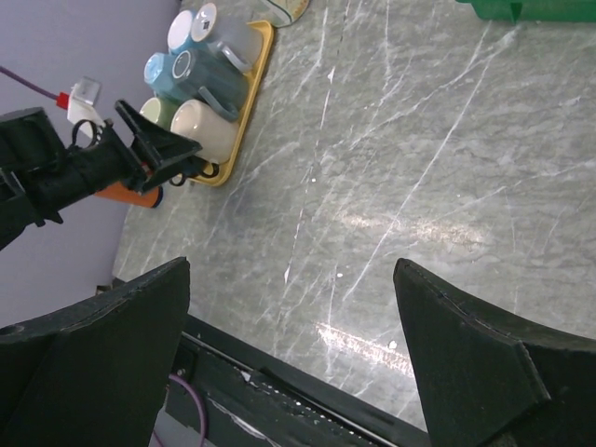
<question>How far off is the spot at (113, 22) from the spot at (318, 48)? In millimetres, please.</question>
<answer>Around 530 mm.</answer>
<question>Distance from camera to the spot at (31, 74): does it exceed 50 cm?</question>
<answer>yes</answer>
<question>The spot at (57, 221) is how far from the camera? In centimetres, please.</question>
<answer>That's 45.1 cm.</answer>
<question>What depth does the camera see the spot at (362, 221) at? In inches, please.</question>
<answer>Close to 18.3 in.</answer>
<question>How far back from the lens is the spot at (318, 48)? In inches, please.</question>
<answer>About 22.4 in.</answer>
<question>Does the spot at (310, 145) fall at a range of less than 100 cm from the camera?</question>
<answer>yes</answer>
